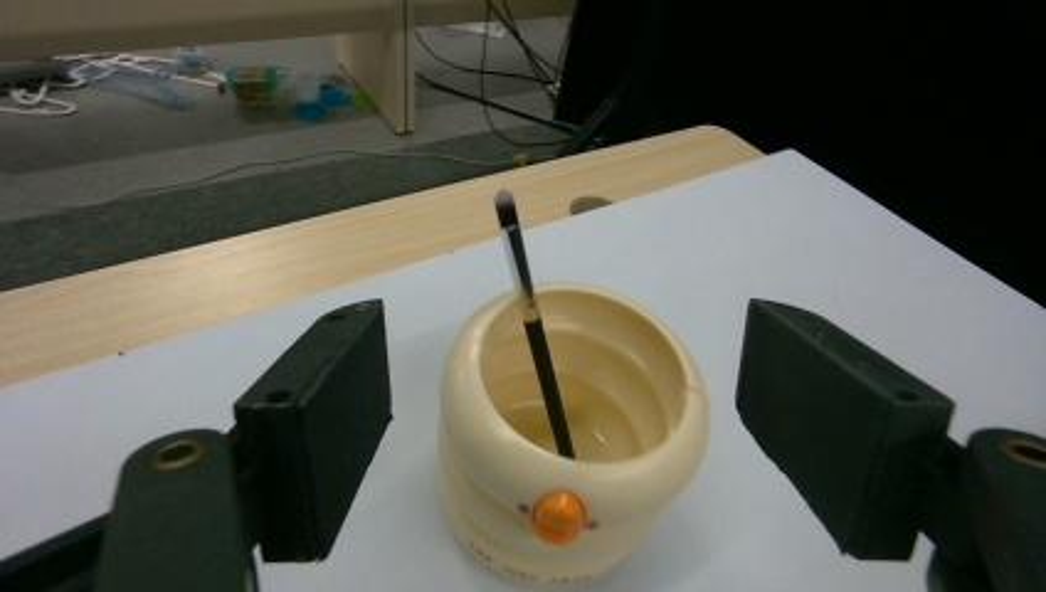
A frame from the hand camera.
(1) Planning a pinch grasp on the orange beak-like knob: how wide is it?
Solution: 0.7 in or so.
